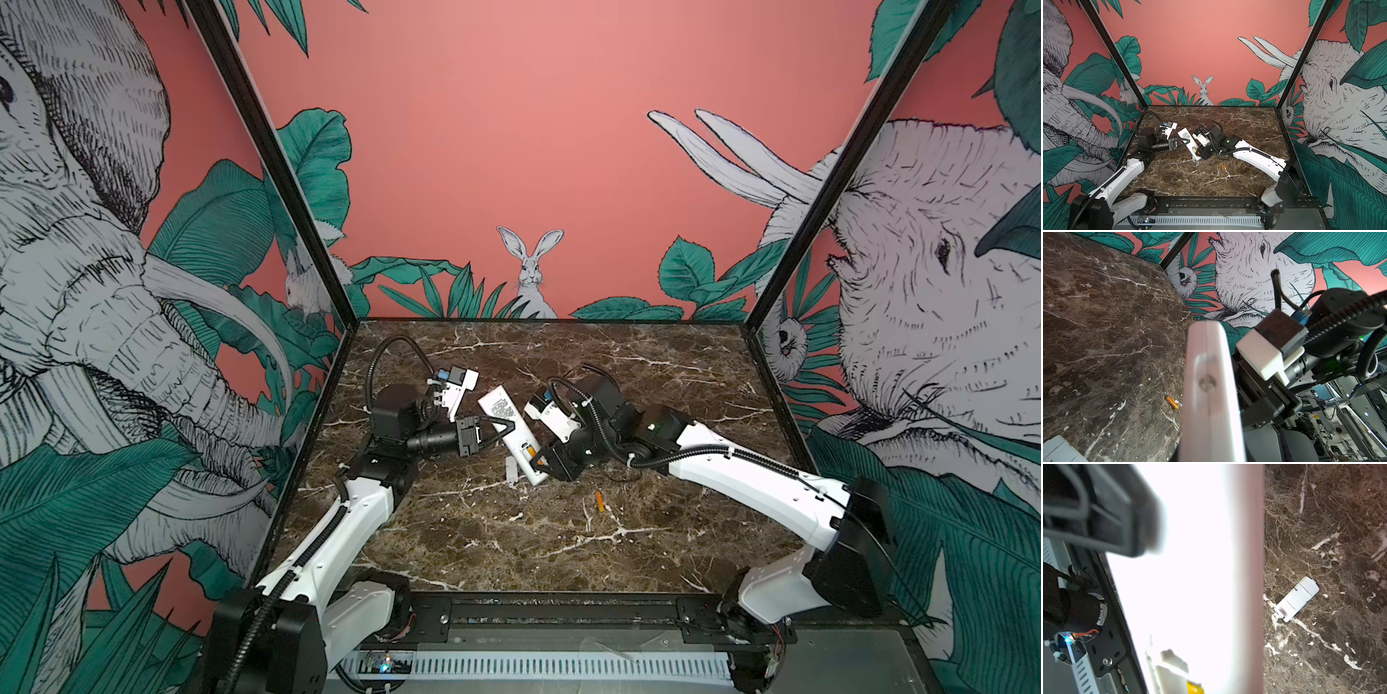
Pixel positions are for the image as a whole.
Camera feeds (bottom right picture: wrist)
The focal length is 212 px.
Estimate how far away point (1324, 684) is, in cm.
25.2
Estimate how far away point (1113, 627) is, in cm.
35.7
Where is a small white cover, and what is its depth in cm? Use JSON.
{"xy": [1298, 598], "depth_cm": 27.9}
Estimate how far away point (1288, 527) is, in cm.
30.5
